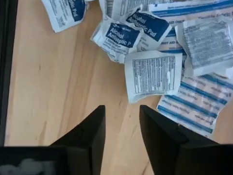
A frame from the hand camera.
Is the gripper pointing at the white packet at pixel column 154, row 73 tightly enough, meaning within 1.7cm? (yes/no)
No.
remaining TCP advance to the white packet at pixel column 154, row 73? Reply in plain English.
4.7cm in the pointing direction.
